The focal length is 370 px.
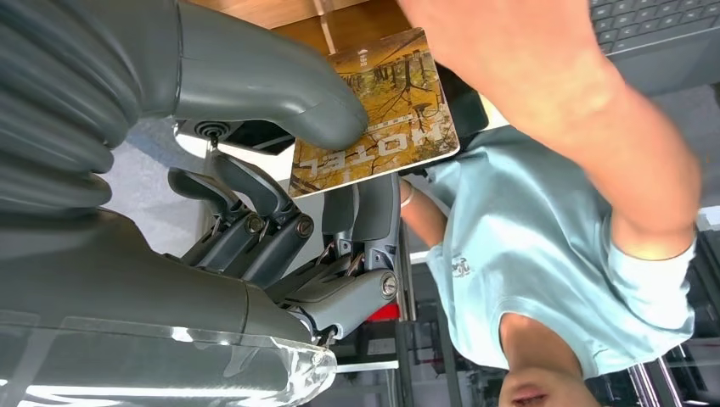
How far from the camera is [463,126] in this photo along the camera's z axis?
531 mm

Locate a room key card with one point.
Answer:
[374,110]
